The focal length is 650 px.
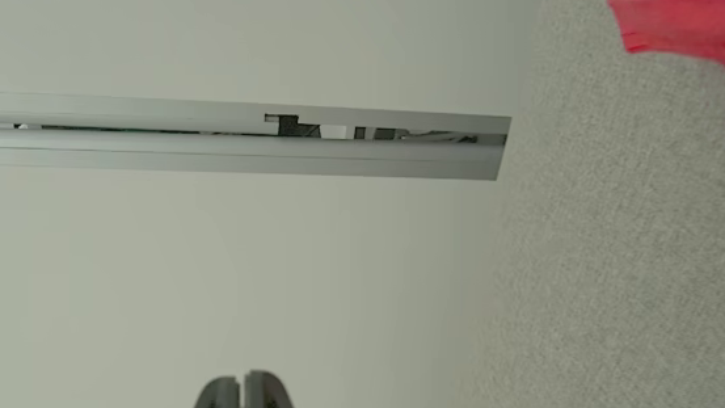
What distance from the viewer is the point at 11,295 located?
69.1 centimetres

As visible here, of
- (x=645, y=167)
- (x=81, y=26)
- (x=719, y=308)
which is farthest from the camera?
(x=81, y=26)

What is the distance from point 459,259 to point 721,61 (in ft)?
1.769

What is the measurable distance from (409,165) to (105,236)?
33.9 centimetres

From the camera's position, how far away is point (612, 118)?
0.942 ft

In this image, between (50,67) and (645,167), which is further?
(50,67)

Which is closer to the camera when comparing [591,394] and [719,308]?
[719,308]

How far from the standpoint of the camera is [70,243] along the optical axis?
0.689 m

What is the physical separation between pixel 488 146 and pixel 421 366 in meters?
0.259

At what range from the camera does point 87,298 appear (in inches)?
27.80

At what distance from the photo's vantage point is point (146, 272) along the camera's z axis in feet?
2.331

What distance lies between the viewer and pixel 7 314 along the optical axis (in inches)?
27.39

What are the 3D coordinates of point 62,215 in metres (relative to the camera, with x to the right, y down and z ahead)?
(-0.328, 0.007, 0.681)

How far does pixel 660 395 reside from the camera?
226 millimetres

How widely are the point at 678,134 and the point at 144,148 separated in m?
0.547

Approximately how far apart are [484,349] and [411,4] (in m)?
0.387

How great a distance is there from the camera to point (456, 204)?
73.8cm

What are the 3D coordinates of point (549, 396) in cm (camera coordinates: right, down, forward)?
(8.4, 8.7, 30.0)

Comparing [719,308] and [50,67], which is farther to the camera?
[50,67]

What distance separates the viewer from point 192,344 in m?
0.738

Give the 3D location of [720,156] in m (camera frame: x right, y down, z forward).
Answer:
(0.105, -0.012, 0.220)

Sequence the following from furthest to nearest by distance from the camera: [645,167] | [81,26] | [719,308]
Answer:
1. [81,26]
2. [645,167]
3. [719,308]

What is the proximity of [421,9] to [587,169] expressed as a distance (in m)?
0.415
